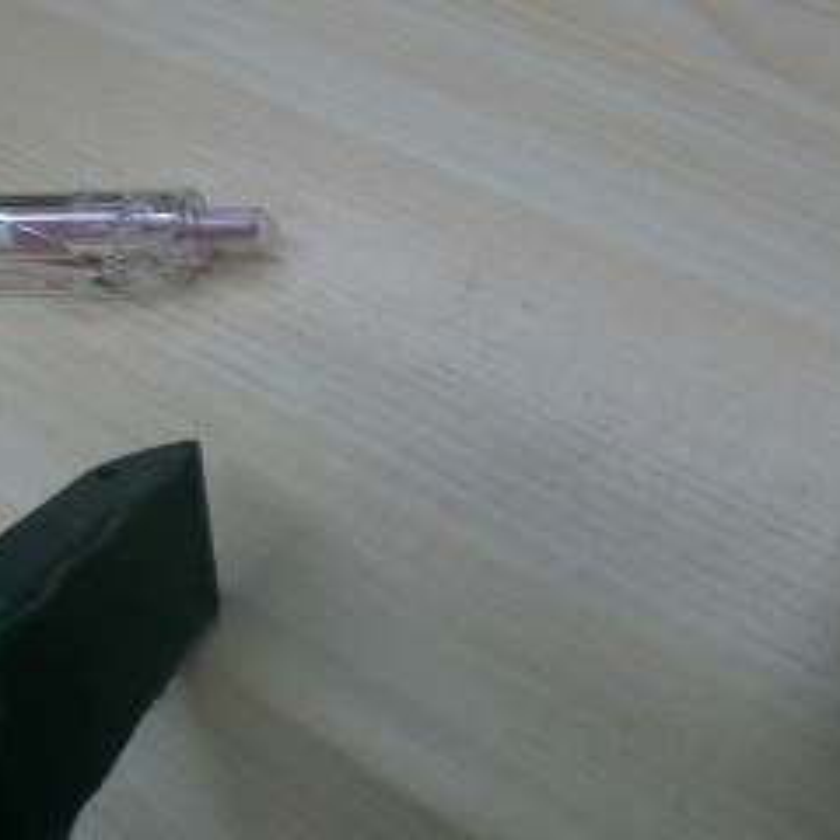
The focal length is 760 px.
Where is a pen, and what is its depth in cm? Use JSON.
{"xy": [124, 239], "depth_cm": 11.4}
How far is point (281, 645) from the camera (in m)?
0.094
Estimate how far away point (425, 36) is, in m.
0.147
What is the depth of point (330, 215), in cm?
12.6
